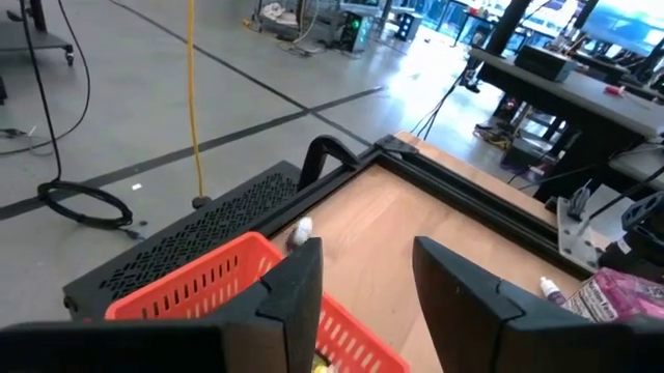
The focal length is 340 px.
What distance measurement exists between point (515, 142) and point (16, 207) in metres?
3.19

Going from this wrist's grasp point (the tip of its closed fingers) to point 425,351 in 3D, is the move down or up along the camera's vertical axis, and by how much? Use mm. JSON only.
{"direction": "down", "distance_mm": 120}

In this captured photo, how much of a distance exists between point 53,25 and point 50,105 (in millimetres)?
1179

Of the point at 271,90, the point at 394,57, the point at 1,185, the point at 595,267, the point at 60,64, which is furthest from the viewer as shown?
the point at 394,57

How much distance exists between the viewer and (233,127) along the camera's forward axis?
2089 mm

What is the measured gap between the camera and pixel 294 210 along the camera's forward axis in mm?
357

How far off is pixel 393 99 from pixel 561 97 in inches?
103.98

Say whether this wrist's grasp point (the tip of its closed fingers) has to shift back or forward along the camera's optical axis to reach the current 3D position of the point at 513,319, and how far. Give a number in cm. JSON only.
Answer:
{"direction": "back", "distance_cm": 5.2}

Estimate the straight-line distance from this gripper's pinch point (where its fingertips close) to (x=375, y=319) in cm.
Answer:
21.5

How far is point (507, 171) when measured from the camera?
281.6 centimetres

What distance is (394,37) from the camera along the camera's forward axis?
17.448ft

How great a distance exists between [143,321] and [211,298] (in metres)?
0.23

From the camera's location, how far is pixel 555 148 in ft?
9.40

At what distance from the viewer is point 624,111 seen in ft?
2.43

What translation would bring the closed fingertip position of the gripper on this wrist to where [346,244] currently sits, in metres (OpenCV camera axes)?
(0.002, 0.040, 0.256)

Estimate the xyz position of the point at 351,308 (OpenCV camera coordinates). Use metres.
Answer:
(0.015, 0.106, 0.301)

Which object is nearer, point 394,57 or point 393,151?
point 393,151

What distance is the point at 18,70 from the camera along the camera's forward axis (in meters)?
1.89

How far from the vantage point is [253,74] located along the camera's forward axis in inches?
113.33

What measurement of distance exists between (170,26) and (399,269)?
366.9cm

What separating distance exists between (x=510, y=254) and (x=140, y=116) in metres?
2.02

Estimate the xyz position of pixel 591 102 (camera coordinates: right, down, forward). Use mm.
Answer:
(570, -195, 737)

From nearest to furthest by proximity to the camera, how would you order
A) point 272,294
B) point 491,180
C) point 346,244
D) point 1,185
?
1. point 272,294
2. point 346,244
3. point 491,180
4. point 1,185

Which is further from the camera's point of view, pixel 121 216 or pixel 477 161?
pixel 477 161

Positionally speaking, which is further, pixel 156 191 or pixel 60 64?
pixel 60 64

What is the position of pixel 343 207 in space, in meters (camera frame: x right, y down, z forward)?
(0.011, 0.022, 0.415)

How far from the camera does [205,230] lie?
0.68m
